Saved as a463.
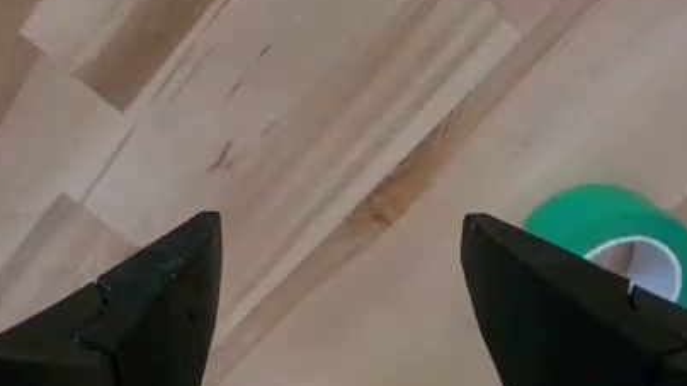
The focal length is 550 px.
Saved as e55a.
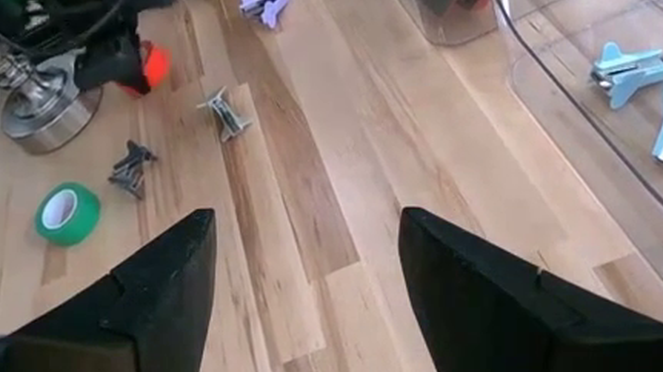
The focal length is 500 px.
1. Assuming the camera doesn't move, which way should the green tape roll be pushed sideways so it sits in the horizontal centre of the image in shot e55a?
right
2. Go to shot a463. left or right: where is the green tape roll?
right
